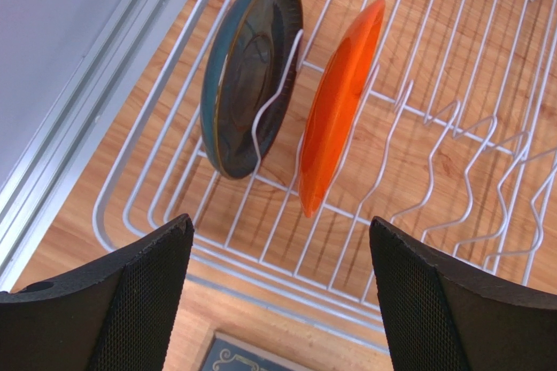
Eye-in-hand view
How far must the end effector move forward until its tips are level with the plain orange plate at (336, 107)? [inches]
approximately 2.2 inches

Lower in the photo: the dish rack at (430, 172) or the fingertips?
the fingertips

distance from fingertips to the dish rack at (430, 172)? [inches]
approximately 8.9 inches

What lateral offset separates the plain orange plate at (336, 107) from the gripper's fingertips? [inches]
1.1 inches right

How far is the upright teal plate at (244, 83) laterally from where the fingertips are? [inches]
1.0 inches left

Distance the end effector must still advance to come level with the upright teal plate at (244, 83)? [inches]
approximately 4.6 inches

